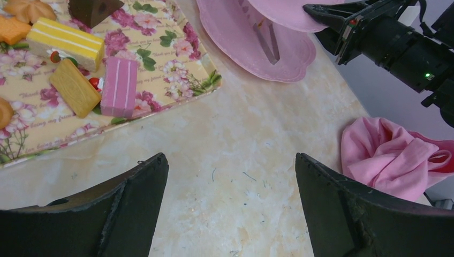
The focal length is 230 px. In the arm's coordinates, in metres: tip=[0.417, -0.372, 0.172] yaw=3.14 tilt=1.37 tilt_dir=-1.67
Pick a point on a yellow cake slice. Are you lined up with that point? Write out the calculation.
Yellow cake slice: at (66, 43)
Going straight down, the gripper lands at: (176, 199)
Offset right in the image ~ -0.146 m
Offset up in the image ~ 0.143 m
Image right, in the arm's axes = (cos(yaw), sin(yaw)) = (cos(3.14), sin(3.14)) = (-1.000, 0.002)
Image up, in the arm's axes = (-sin(yaw), cos(yaw)) = (-0.002, -1.000)
Move = offset right * image right + offset up * image up = -0.146 * (-1.000, 0.002) + 0.143 * (-0.002, -1.000) = (0.146, -0.143) m
Goal = tip + move = (0.417, -0.372) + (0.146, -0.143) = (0.563, -0.515) m
Distance to move = sqrt(0.146**2 + (-0.143)**2) = 0.204 m
Lined up (within 0.02 m)? 0.204 >= 0.02, so no
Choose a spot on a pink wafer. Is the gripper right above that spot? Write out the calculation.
Pink wafer: at (119, 86)
Going straight down, the gripper lands at: (176, 199)
Offset right in the image ~ -0.086 m
Offset up in the image ~ 0.109 m
Image right, in the arm's axes = (cos(yaw), sin(yaw)) = (cos(3.14), sin(3.14)) = (-1.000, 0.002)
Image up, in the arm's axes = (-sin(yaw), cos(yaw)) = (-0.002, -1.000)
Move = offset right * image right + offset up * image up = -0.086 * (-1.000, 0.002) + 0.109 * (-0.002, -1.000) = (0.086, -0.109) m
Goal = tip + move = (0.417, -0.372) + (0.086, -0.109) = (0.503, -0.481) m
Distance to move = sqrt(0.086**2 + (-0.109)**2) = 0.139 m
Lined up (within 0.02 m)? 0.139 >= 0.02, so no
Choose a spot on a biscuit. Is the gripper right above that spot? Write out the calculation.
Biscuit: at (75, 87)
Going straight down, the gripper lands at: (176, 199)
Offset right in the image ~ -0.126 m
Offset up in the image ~ 0.097 m
Image right, in the arm's axes = (cos(yaw), sin(yaw)) = (cos(3.14), sin(3.14)) = (-1.000, 0.002)
Image up, in the arm's axes = (-sin(yaw), cos(yaw)) = (-0.002, -1.000)
Move = offset right * image right + offset up * image up = -0.126 * (-1.000, 0.002) + 0.097 * (-0.002, -1.000) = (0.126, -0.097) m
Goal = tip + move = (0.417, -0.372) + (0.126, -0.097) = (0.543, -0.469) m
Distance to move = sqrt(0.126**2 + (-0.097)**2) = 0.159 m
Lined up (within 0.02 m)? 0.159 >= 0.02, so no
